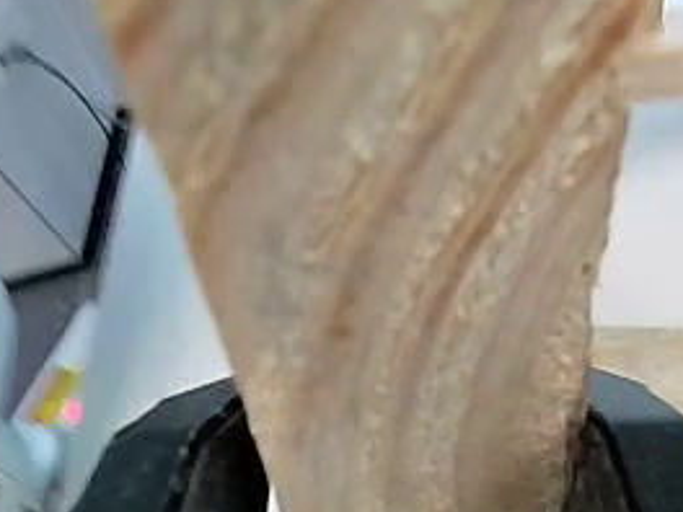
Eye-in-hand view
Query: From this vantage point, how far off is pixel <459, 425>? Give it in inches. Round it. Tell me briefly.
Result: Somewhere near 3 inches.
Query: distance from camera to pixel <138, 471>? Give it in inches. Round it. Tell me briefly.
Result: About 3 inches from the camera.
Query: Estimate the camera's range to pixel <306, 402>. Give it in inches. Round it. Tell me briefly.
Result: Maybe 3 inches.
Query: What's the depth of pixel <195, 433> in this frame? Give it in inches. Round it. Tell me briefly.
Result: About 3 inches from the camera.
